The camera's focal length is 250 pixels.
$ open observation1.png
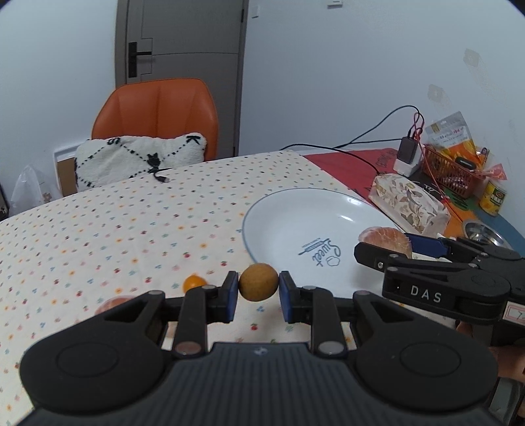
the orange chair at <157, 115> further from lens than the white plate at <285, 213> Yes.
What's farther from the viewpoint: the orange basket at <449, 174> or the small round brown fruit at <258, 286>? The orange basket.
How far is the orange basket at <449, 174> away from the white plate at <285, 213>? 560 millimeters.
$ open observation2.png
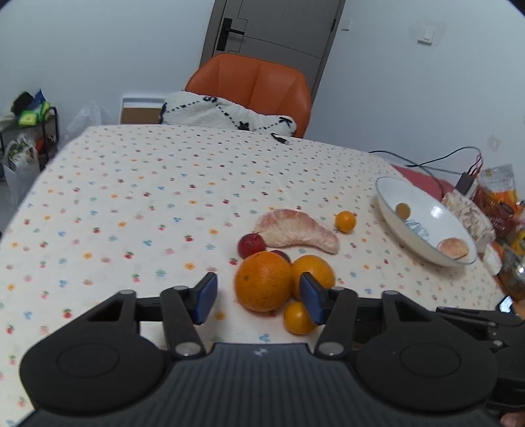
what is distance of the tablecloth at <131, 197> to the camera 239 millimeters.
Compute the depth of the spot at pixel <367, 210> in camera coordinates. 346 millimeters.
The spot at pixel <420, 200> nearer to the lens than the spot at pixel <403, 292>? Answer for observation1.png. No.
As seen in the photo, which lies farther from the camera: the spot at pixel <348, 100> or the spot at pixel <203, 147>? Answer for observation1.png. The spot at pixel <348, 100>.
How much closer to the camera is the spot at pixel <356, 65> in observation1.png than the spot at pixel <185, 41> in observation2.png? 384 millimeters.
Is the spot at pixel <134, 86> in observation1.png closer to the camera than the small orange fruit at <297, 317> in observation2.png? No.
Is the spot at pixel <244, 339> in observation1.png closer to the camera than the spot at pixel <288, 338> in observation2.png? No.
